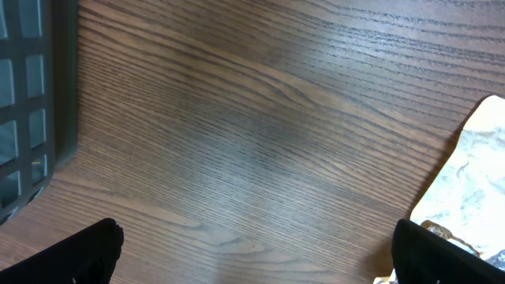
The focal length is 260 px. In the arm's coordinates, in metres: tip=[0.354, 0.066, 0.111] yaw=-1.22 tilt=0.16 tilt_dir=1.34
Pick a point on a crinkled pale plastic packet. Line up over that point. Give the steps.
Crinkled pale plastic packet: pixel (461, 203)
Spot straight below the gripper: (271, 133)
Offset right in the picture ≈ 0.146 m
Offset up in the picture ≈ -0.045 m
Picture right, in the arm's axes = (cos(yaw), sin(yaw)) = (cos(-1.22), sin(-1.22)) = (0.344, -0.939)
Picture up, in the arm's axes = (-sin(yaw), cos(yaw)) = (0.939, 0.344)
Move = offset right × picture right + offset up × picture up = 0.146 × (0.344, -0.939) + (-0.045) × (0.939, 0.344) = (0.008, -0.153) m
Target = tip + move = (0.354, 0.066) + (0.008, -0.153) = (0.362, -0.087) m
Distance to move = √(0.008² + (-0.153)²) = 0.153 m
Lined up to begin with (within 0.02 m)? 0.153 ≥ 0.02, so no
